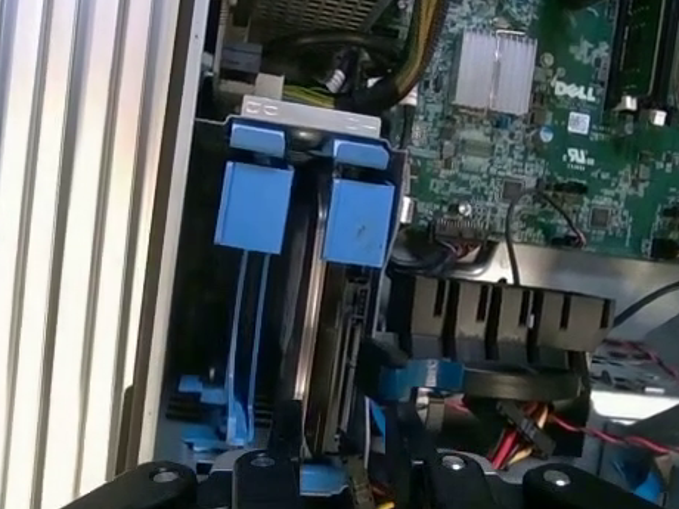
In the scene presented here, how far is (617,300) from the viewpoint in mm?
379

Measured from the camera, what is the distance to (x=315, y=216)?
0.645 feet

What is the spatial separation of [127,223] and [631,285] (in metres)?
0.313

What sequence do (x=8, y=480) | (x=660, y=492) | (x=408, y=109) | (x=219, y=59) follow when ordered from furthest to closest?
(x=8, y=480) > (x=408, y=109) > (x=660, y=492) > (x=219, y=59)

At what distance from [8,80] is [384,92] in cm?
21.2

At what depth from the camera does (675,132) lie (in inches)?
14.35

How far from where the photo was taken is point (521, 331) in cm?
27.2

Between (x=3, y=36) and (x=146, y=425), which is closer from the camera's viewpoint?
(x=146, y=425)

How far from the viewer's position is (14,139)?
31.1 cm

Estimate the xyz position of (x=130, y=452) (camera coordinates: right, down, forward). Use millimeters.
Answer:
(-61, 57, 166)

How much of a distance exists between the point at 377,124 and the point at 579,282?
9.45 inches

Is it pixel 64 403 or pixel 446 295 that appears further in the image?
pixel 64 403

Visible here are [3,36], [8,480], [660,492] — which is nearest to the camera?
[660,492]

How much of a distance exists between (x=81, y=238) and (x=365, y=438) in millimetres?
215

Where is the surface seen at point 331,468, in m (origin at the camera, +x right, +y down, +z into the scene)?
(-0.003, 0.071, 0.194)

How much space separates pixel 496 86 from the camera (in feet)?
1.077

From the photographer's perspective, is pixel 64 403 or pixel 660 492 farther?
pixel 64 403

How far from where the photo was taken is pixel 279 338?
8.60 inches

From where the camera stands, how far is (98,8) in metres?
0.314

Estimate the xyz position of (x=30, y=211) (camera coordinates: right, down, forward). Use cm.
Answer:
(-17.5, -2.4, 31.6)

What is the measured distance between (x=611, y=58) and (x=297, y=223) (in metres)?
0.250

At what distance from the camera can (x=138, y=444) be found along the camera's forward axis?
165 mm

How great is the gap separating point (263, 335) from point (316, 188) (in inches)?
2.55
